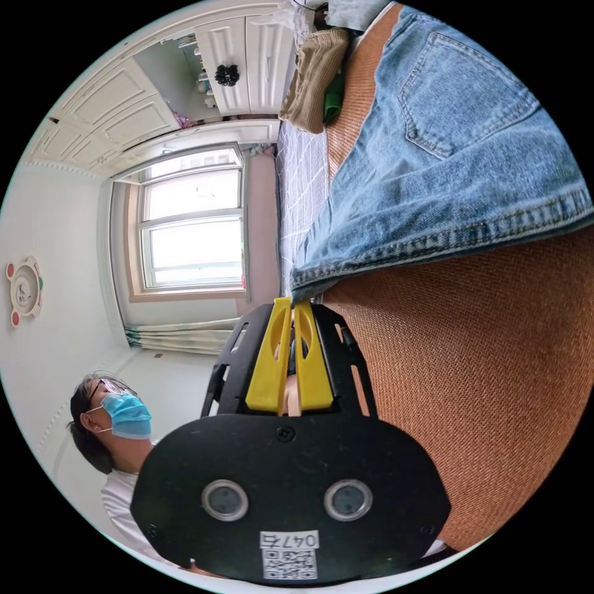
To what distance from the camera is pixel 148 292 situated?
202.2 centimetres

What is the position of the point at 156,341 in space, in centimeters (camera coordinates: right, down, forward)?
(-206.4, 55.4, 198.3)

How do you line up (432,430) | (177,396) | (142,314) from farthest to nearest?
(142,314), (177,396), (432,430)

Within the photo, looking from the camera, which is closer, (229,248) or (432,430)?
(432,430)

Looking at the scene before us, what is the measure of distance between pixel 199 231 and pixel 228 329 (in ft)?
4.752

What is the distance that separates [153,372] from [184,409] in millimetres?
798

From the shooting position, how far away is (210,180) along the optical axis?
6.139 feet

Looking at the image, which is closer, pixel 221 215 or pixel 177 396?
pixel 177 396

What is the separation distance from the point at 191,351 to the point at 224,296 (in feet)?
2.883

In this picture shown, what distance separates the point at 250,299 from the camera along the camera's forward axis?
85.59 inches

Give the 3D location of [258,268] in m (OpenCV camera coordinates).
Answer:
(-0.513, -0.415, 2.076)

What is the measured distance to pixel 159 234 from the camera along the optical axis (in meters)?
2.054

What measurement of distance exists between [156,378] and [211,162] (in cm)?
275.5

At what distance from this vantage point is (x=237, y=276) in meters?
2.384

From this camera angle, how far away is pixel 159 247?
211.2cm

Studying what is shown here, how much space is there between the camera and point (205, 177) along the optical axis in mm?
1841

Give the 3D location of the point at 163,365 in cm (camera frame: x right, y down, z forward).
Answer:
(-178.8, 80.9, 179.3)

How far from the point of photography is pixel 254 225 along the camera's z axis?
1927 mm

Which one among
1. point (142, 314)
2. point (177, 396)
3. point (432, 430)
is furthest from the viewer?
point (142, 314)

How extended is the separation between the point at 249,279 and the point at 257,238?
1.675 feet

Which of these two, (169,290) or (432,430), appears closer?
(432,430)

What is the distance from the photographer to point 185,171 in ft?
5.401

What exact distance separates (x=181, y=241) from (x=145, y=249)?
2.158ft
